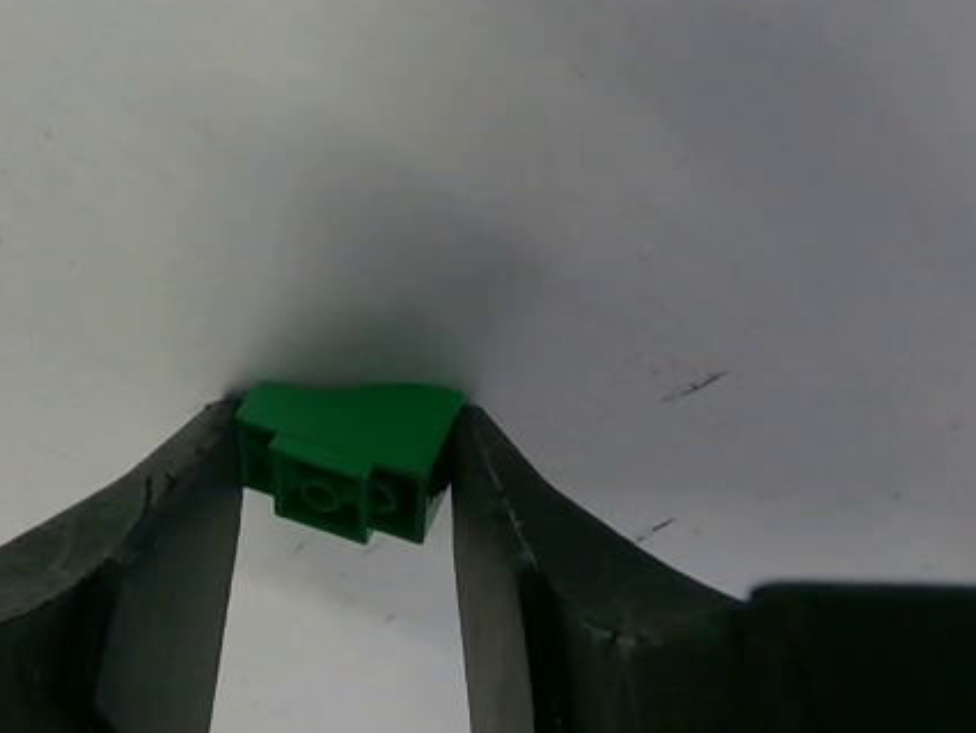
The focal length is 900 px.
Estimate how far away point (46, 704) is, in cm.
6.1
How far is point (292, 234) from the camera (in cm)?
12.8
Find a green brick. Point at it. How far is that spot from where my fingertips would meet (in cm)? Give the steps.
Where the fingertips would meet: pixel (345, 423), depth ~ 14.9 cm
Green brick: pixel (344, 447), depth ~ 13.3 cm
Ahead = object depth - fingertip depth = 13.3 - 14.9 = -1.6 cm
Right of the fingertips ~ 0.0 cm
Down from the fingertips ~ 0.2 cm
Distance = sqrt(ahead**2 + right**2 + down**2) = sqrt((-1.6)**2 + 0.0**2 + 0.2**2) = 1.6 cm
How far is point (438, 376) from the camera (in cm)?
14.4
